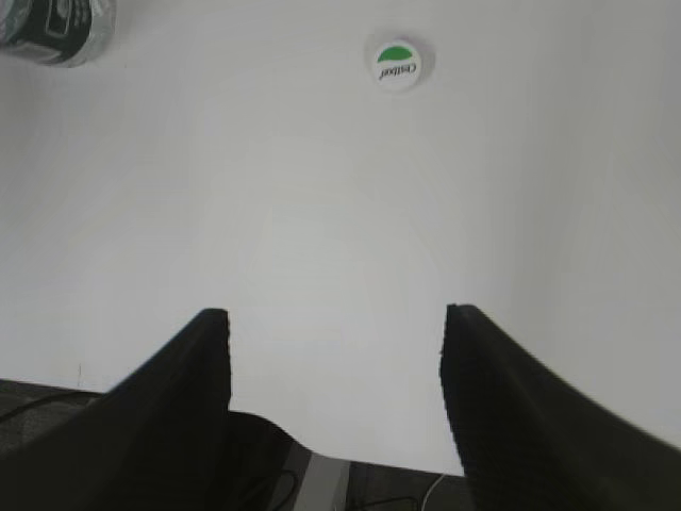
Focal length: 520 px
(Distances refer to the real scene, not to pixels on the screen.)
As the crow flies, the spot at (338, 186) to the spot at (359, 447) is 7.1 in.
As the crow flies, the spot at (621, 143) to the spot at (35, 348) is 16.6 in.
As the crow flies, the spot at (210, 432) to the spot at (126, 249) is 11.7 in.
